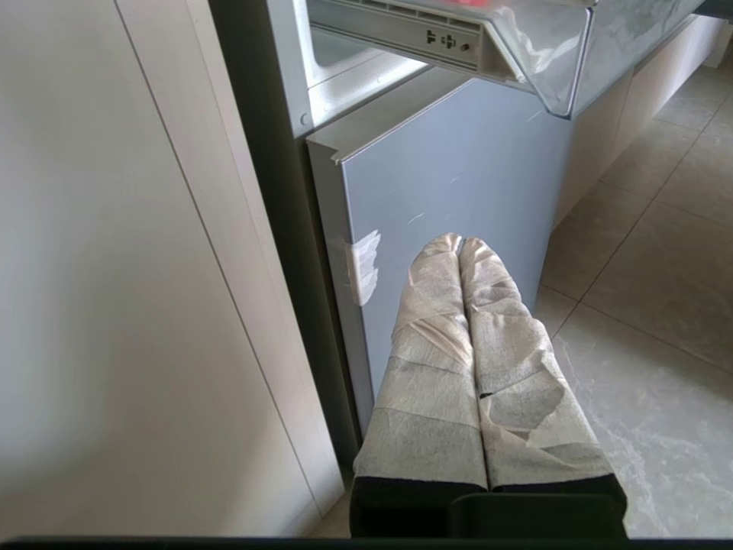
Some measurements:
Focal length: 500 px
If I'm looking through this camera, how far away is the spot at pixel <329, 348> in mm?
680 mm

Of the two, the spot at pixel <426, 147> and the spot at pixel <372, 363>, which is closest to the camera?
the spot at pixel <426, 147>

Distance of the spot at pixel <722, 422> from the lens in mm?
1047 mm

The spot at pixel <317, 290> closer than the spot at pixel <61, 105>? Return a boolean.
false

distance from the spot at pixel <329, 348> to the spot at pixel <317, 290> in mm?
119 mm

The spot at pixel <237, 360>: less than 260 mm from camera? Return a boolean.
false

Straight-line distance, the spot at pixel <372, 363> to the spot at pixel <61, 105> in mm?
435 mm

